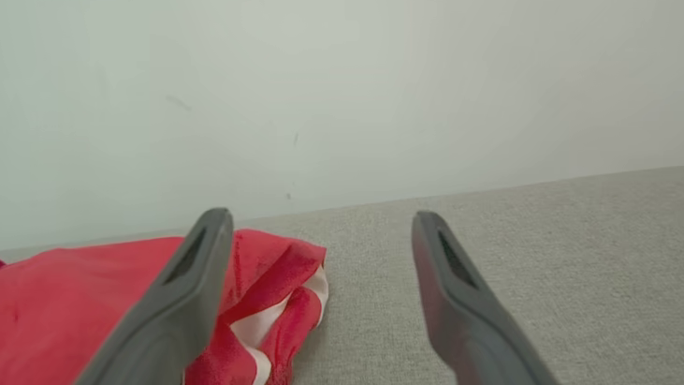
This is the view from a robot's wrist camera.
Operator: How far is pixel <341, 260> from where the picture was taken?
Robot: ~13.4 in
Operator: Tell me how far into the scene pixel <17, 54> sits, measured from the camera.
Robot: ~23.6 in
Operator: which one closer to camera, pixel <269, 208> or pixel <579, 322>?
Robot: pixel <579, 322>
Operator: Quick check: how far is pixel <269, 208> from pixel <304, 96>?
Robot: ~7.2 in
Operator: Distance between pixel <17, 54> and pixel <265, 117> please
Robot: ~14.0 in
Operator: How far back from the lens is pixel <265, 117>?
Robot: ~25.1 in
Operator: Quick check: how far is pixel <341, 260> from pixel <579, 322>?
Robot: ~6.1 in
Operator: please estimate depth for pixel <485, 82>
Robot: ~24.2 in
